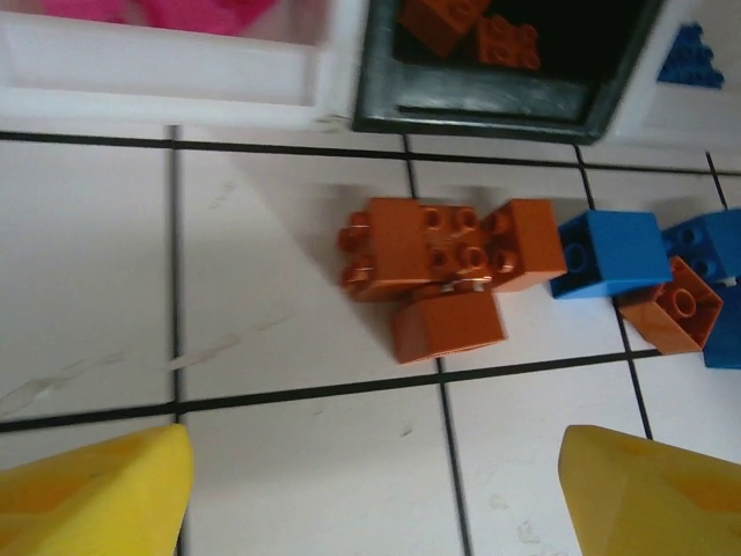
Input: Between the orange-brown brick near 438,22 and the blue brick near 721,350, which has the smaller pixel column number, counting from the image's left edge: the blue brick near 721,350 or the orange-brown brick near 438,22?
Output: the orange-brown brick
Input: If the orange lego near 675,313 should be pushed toward the orange-brown brick near 438,22, do the fingers go on its left or right side in the camera image?
Output: right
Input: Relative to the blue lego near 706,240, is steering to the right a move away from or toward it?
Output: toward
Input: To set a sponge in the opposite half of the image from the orange lego near 675,313, should the robot put it in the left or right half?
Output: left
